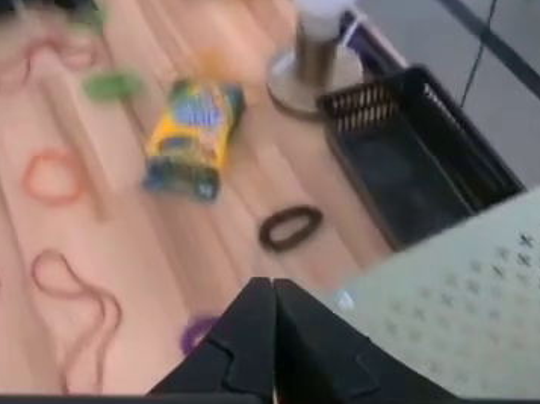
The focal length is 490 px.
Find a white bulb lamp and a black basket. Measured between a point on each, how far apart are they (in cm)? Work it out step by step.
White bulb lamp: at (315, 68), depth ~ 46.6 cm
Black basket: at (428, 174), depth ~ 45.0 cm
Offset in the image plane ~ 14.4 cm
Depth offset = 46.6 - 45.0 = 1.6 cm
Distance = sqrt(offset in the image plane**2 + depth offset**2) = sqrt(14.4**2 + 1.6**2) = 14.5 cm
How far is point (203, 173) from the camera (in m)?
0.445
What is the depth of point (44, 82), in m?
0.531
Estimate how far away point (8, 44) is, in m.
0.563
